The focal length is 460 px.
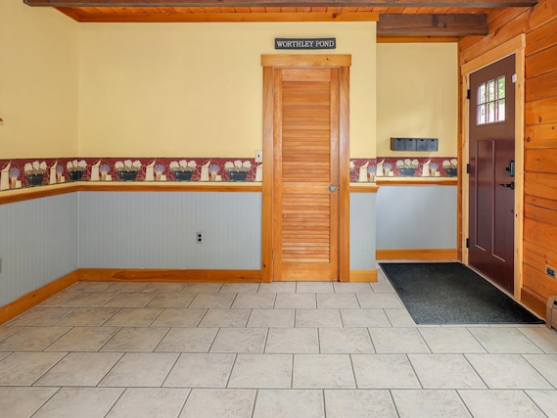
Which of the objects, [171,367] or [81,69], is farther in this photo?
[81,69]

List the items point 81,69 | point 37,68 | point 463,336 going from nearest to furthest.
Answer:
point 463,336 < point 37,68 < point 81,69

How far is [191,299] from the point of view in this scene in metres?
4.04

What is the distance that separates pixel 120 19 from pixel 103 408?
12.0ft

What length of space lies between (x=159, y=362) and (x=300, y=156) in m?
2.49

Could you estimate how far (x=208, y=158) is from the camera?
4578 mm

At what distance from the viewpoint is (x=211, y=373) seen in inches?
104

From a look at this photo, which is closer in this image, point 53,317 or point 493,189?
point 53,317

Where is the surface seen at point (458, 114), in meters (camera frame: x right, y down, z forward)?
(2.10, -1.11, 5.41)

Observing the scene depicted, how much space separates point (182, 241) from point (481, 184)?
3170mm

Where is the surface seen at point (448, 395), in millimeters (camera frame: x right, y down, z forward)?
(878, 964, 2391)

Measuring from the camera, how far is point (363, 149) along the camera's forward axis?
4.56 m

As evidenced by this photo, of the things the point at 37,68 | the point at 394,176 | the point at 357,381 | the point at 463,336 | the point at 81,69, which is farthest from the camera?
the point at 394,176

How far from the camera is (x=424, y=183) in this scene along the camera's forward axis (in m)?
5.49

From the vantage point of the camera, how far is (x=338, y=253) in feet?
15.2

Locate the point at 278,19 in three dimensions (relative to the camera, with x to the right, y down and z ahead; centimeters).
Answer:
(0, -182, 443)

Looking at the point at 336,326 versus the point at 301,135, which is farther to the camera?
the point at 301,135

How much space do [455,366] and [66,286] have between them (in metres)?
3.46

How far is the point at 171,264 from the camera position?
15.2 feet

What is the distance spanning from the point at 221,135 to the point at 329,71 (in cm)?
122

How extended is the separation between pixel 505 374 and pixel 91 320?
284 cm

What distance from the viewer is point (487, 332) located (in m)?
3.27

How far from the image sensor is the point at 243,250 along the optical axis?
4.62m
